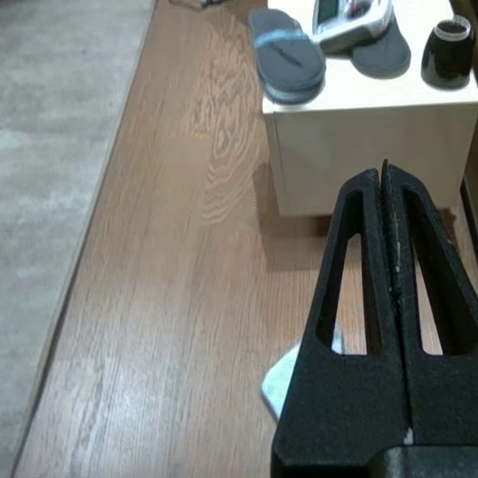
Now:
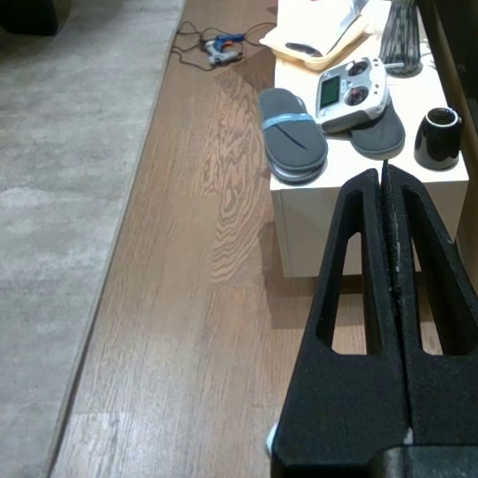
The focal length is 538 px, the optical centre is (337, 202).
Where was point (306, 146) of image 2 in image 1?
[301, 62]
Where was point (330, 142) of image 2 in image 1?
[328, 62]
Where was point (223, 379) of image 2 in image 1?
[215, 324]
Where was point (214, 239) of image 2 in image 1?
[206, 180]
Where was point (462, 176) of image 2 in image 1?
[474, 95]
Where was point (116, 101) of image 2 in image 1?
[101, 41]
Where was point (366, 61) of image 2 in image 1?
out of view
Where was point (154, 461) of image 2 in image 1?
[142, 408]
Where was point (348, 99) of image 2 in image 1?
[348, 14]
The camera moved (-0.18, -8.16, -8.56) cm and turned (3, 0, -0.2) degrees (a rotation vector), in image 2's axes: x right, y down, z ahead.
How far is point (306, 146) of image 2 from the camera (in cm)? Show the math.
In image 1: (301, 62)
Lens distortion: small
Without the rotation = (301, 62) rotated by (-3, 0, 0.2) degrees = (302, 92)
Shift in y = 92 − 146 = -54 px
Pixels from centre = 92 − 202 = -110 px
Depth = (focal length × move down − pixels from centre × move ahead) ÷ shift = (538 × (-8.16) − (-110) × (-8.56)) ÷ (-54) = (-4390.08 − 941.6) ÷ (-54) = -5331.68 ÷ (-54) = 98.7 cm
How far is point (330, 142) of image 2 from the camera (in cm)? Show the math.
In image 1: (328, 62)
Lens distortion: small
Without the rotation = (328, 62) rotated by (-3, 0, 0.2) degrees = (329, 92)
Shift in y = 92 − 142 = -50 px
Pixels from centre = 92 − 202 = -110 px
Depth = (focal length × move down − pixels from centre × move ahead) ÷ shift = (538 × (-8.16) − (-110) × (-8.56)) ÷ (-50) = (-4390.08 − 941.6) ÷ (-50) = -5331.68 ÷ (-50) = 106.6 cm
